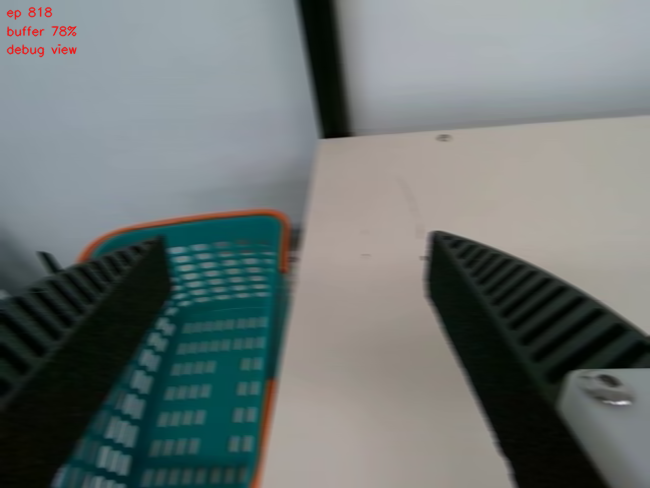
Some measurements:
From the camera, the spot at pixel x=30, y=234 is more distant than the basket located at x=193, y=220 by 10.9 inches.
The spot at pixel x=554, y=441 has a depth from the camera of 2.6 inches.
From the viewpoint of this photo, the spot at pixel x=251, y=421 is 21.0 inches away.
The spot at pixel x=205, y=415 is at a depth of 21.5 inches.
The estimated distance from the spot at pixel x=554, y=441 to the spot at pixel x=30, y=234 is 40.1 inches.
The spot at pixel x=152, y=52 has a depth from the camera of 21.2 inches.
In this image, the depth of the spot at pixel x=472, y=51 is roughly 19.9 inches.
